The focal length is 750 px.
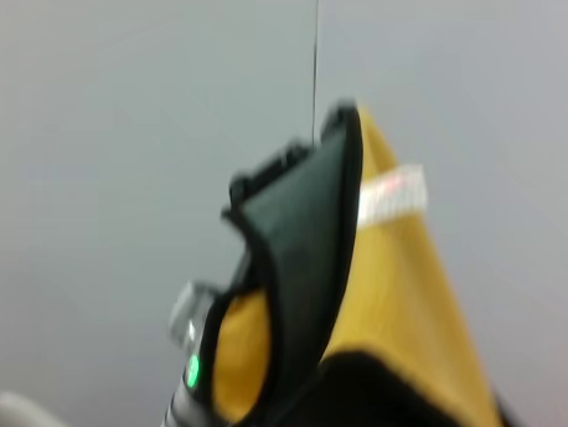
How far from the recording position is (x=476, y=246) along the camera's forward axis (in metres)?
0.763

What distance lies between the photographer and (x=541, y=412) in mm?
751

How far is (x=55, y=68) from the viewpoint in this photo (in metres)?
0.727

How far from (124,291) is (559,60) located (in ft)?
1.657

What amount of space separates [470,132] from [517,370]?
244 mm

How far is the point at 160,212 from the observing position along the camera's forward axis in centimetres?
72.6

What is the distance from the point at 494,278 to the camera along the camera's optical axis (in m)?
0.761

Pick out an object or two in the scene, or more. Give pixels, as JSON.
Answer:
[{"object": "towel", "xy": [381, 299]}]

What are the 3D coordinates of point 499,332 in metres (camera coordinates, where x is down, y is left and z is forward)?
(0.118, -0.214, 0.755)

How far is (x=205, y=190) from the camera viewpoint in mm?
734

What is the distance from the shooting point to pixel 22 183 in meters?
0.712

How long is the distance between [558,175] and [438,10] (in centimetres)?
21.0

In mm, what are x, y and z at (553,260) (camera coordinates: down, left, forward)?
(47, -272, 771)

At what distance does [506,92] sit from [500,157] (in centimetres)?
6.8

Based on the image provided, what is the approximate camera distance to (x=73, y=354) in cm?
70.2
